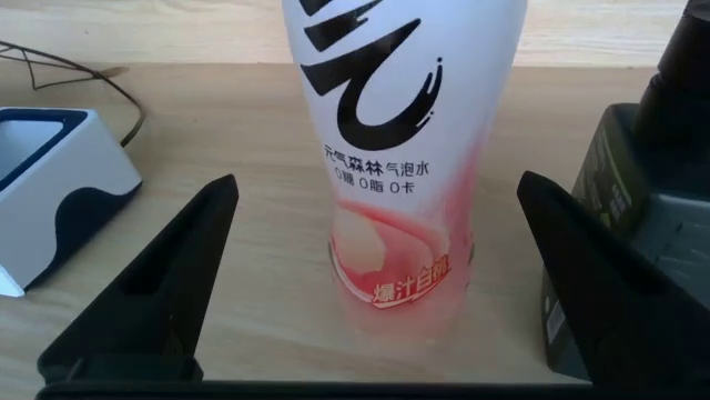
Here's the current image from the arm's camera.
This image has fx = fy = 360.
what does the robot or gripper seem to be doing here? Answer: reaching to grasp a drink
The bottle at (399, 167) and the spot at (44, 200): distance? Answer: 23.2 centimeters
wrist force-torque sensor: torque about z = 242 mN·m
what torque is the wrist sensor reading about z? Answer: 242 mN·m
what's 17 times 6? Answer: it's 102
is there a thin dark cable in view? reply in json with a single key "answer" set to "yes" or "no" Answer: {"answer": "yes"}
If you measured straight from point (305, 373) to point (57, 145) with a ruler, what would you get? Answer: 21.0 centimeters
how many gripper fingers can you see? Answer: there are two gripper fingers.
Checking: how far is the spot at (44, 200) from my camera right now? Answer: 21.9 centimeters
